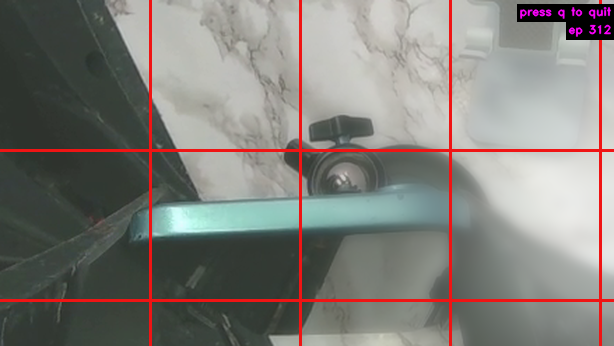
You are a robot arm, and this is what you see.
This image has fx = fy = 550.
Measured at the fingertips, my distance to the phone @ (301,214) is 4 centimeters.
